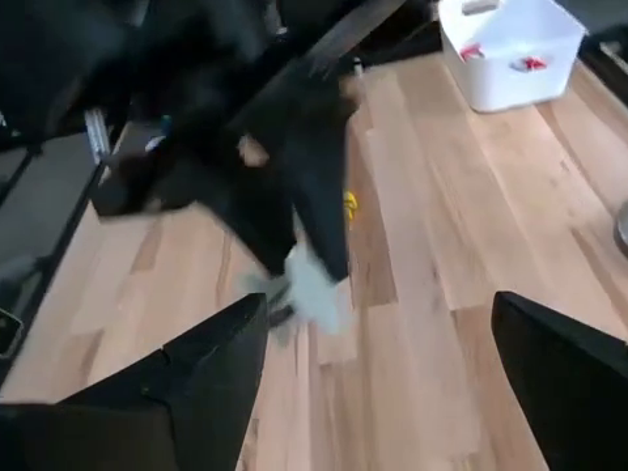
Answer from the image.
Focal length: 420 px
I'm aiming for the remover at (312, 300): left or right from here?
Left.
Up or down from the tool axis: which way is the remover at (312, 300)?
Down.
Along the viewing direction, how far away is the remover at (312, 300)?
7.6 inches.
